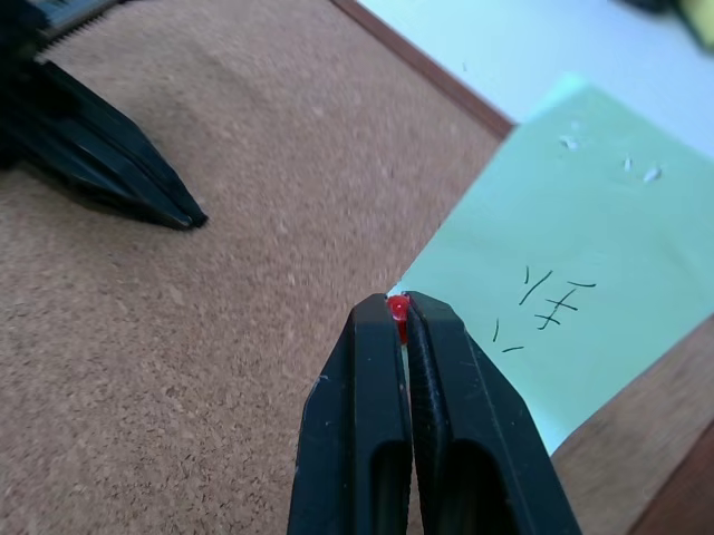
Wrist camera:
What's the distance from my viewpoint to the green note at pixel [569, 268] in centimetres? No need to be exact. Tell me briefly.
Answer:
The green note at pixel [569, 268] sits about 11 cm away.
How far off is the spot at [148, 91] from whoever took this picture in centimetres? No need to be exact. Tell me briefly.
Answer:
I'd estimate 22 cm.
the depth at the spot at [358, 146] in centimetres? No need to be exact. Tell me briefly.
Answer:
22 cm or so.
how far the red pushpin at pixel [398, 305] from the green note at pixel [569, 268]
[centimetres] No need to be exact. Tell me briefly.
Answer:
5 cm or so.
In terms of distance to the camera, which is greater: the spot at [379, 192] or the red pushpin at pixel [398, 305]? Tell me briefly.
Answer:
The spot at [379, 192] is the farther one.
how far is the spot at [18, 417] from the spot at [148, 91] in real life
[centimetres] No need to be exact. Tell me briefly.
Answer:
Looks like 16 cm.
